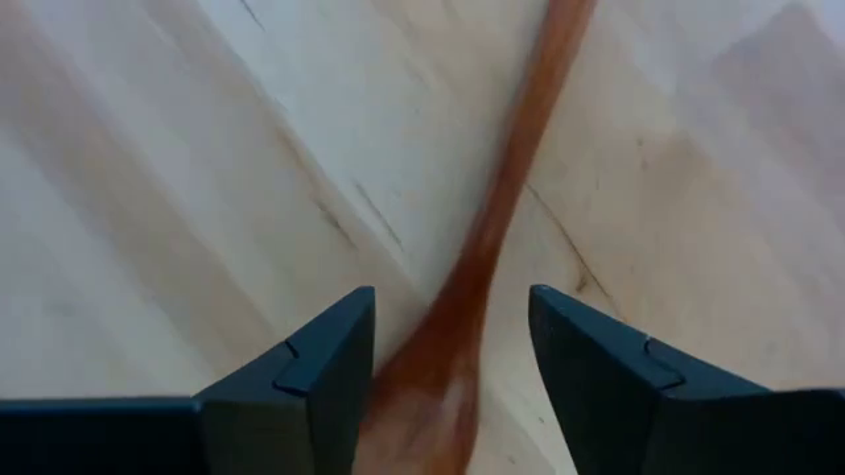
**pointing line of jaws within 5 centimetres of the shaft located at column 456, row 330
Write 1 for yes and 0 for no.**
1

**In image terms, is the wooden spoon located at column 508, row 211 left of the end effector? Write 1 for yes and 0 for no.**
0

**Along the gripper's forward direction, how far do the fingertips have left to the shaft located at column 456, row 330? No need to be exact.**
Approx. 2 centimetres.

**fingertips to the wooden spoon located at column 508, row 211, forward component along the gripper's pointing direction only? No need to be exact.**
Around 3 centimetres to go.

